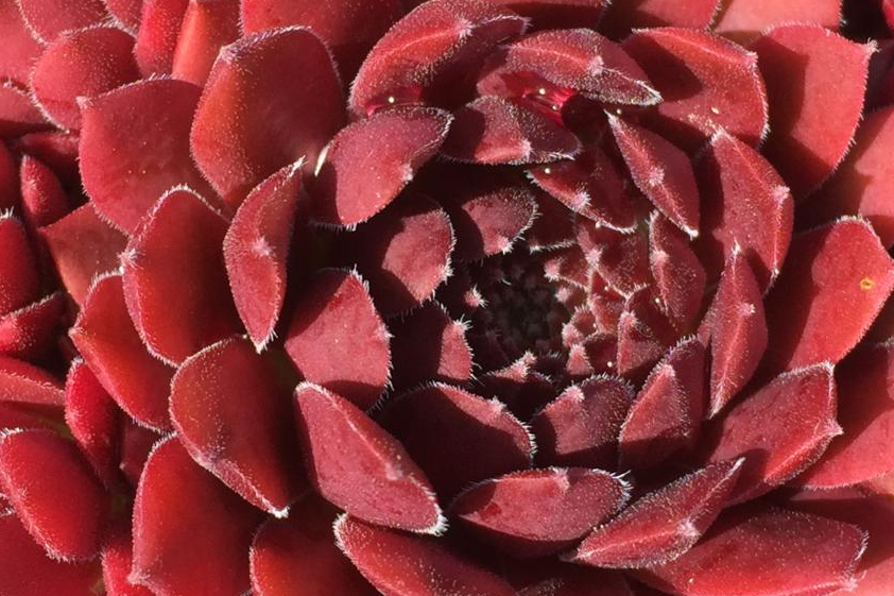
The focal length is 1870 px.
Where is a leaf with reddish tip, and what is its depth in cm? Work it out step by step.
Position in the image: (763, 559)
Edges: (641, 575), (864, 545)
Apparent size = √((864 − 641)² + (575 − 545)²) = 225 px
Actual size ≈ 2.0 cm
Depth = focal length × actual size / apparent size = 1870 × 2.0 / 225 = 16.6 cm
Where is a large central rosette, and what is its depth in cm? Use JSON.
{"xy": [508, 306], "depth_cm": 17.4}
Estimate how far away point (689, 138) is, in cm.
17.6
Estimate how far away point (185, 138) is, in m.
0.17
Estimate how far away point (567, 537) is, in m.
0.16
